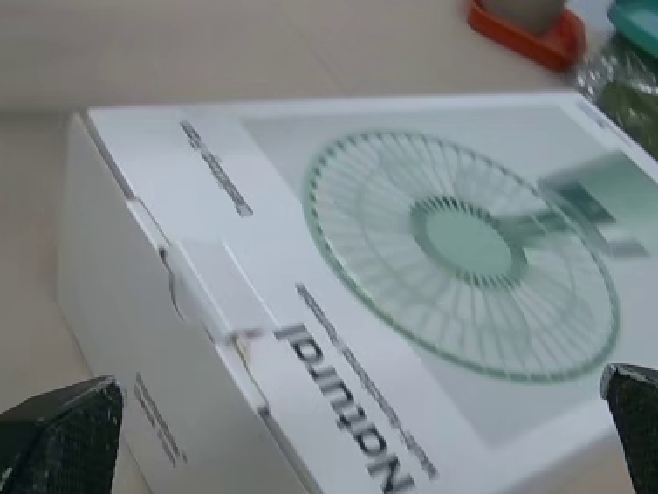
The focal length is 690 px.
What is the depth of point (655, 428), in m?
0.088
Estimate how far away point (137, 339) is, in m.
0.195
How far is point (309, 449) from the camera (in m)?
0.146
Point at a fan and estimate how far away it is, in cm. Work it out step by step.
Position in the image: (470, 260)
Endpoints: (311, 164), (612, 348)
Span in the image = √((612 − 311)² + (348 − 164)²) = 353 px
Physical span ≈ 10.8 cm
Depth = focal length × physical span / span in the image = 690 × 10.8 / 353 = 21.1 cm
